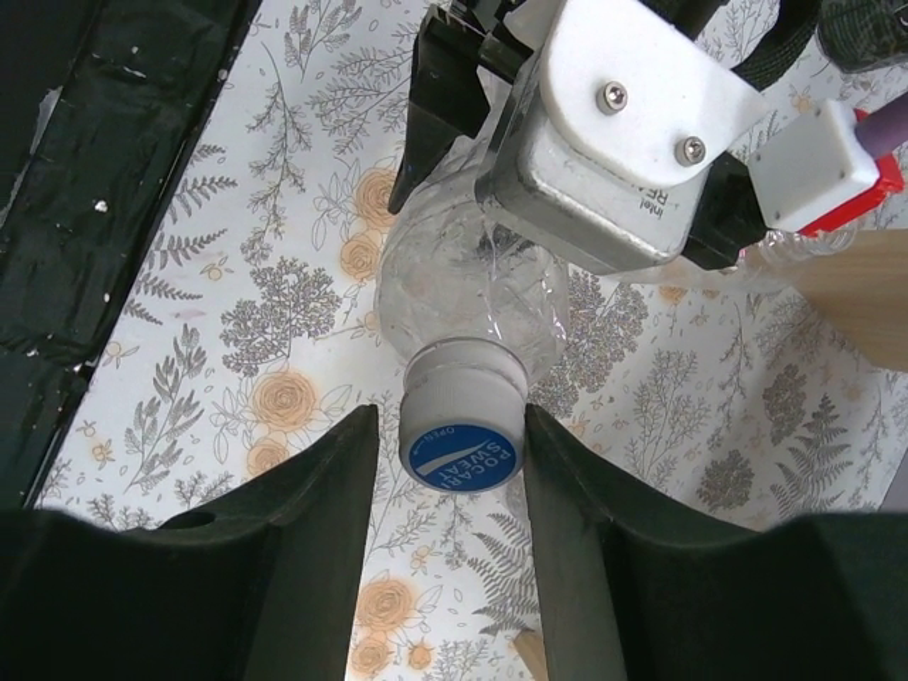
1. With respect to the white cap at 464,383, what is the relative position of the bottle at 471,298 along the camera's left/right, up/down and forward/back axes? [cm] A rough figure will do. Use signs: + is right and down and forward.
(+0, -2, +2)
2. With fingers that open to 1 cm, is the white cap at 464,383 too wide for the gripper to close around it?
Yes.
